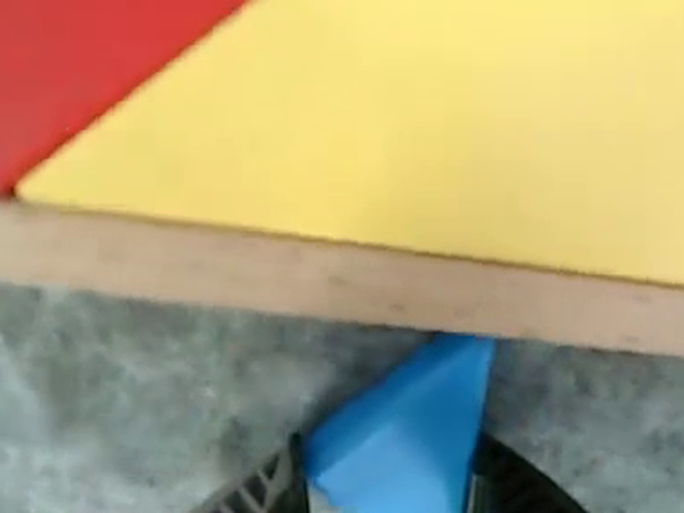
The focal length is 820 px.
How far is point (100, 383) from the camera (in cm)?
11.0
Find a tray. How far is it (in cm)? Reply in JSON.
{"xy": [378, 289], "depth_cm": 9.7}
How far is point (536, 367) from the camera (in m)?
0.12
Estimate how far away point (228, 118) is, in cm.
8.3
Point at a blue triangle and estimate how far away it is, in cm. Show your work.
Location: (406, 443)
Edge pixels: (302, 452), (475, 465)
Size in the image = sqrt((475 - 302)**2 + (465 - 452)**2) = 173 px
Actual size ~ 2.5 cm
Depth = focal length * actual size / size in the image = 820 * 2.5 / 173 = 11.8 cm
